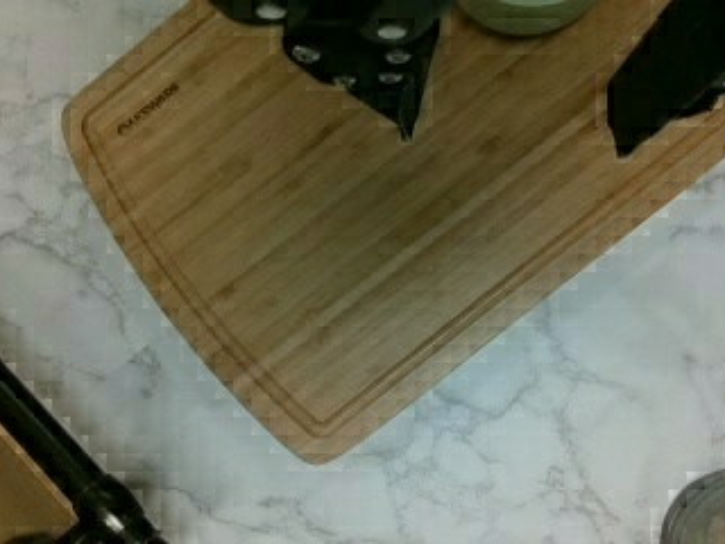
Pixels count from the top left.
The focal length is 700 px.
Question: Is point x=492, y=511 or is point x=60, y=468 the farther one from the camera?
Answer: The more distant is point x=492, y=511.

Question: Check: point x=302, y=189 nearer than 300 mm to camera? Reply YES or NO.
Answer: NO

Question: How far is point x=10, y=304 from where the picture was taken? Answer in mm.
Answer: It's 477 mm away.

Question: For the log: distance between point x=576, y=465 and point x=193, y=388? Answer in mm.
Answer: Around 246 mm.

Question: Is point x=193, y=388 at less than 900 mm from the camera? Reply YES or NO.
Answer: YES

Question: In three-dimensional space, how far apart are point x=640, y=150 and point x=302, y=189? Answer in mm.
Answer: They're about 211 mm apart.

